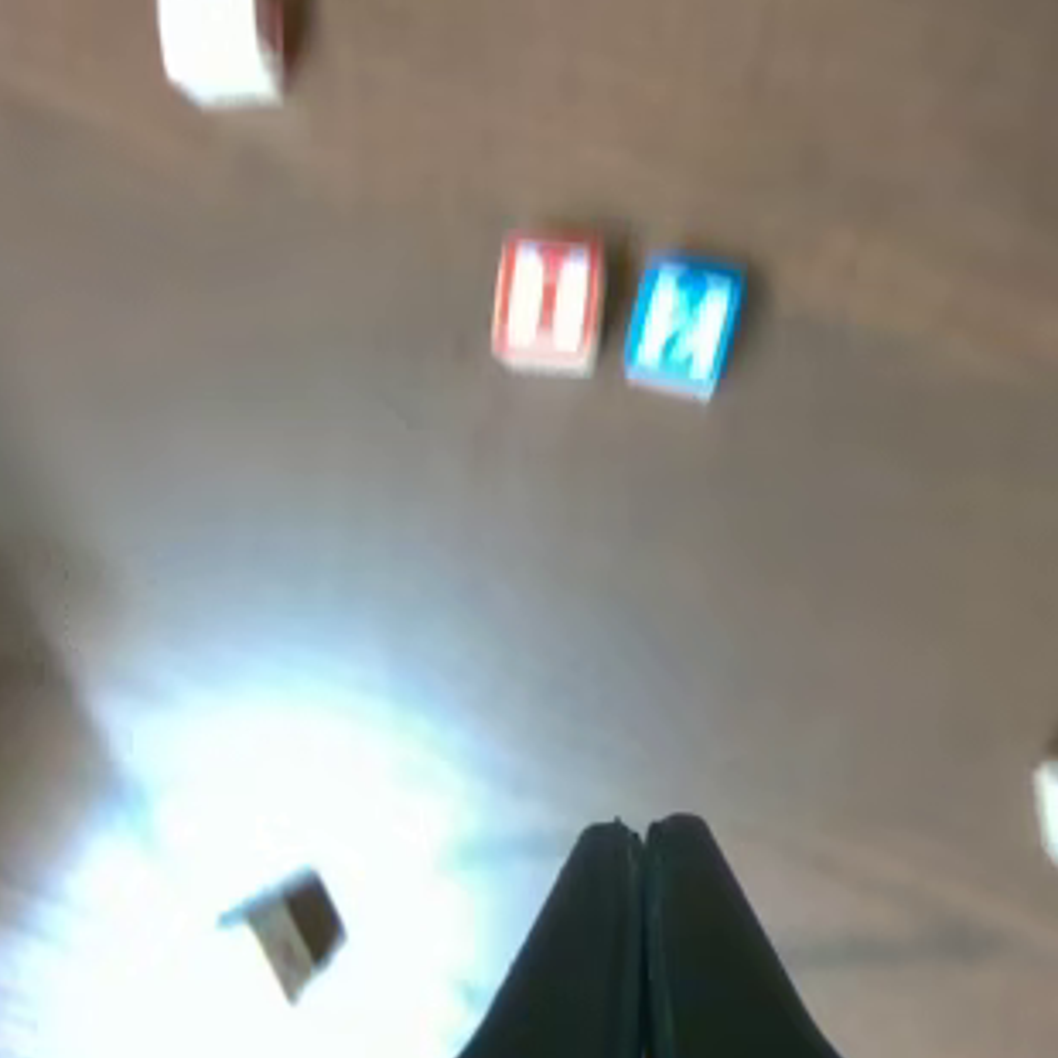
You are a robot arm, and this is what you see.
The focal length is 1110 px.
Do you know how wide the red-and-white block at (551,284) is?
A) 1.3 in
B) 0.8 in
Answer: A
